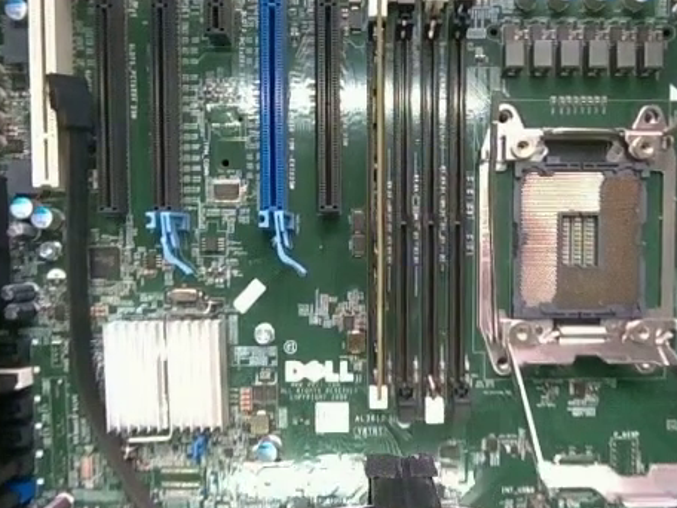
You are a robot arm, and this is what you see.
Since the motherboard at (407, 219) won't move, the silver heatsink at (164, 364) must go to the right in the image to meet it.
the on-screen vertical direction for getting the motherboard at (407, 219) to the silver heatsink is down
